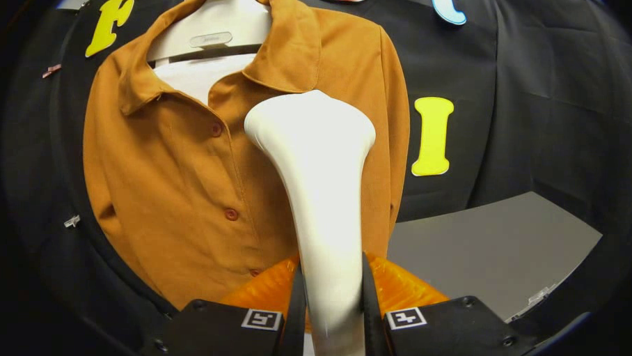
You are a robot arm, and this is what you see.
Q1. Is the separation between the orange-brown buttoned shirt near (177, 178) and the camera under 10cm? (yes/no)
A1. no

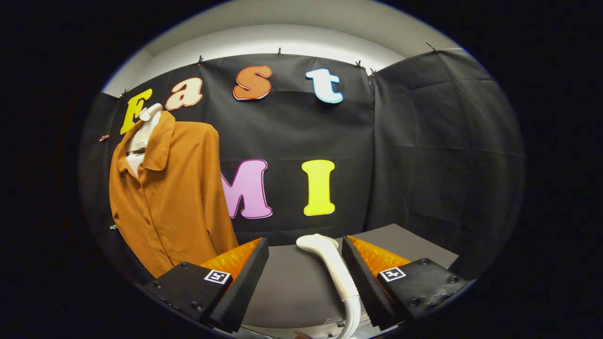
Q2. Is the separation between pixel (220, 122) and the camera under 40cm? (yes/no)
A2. no

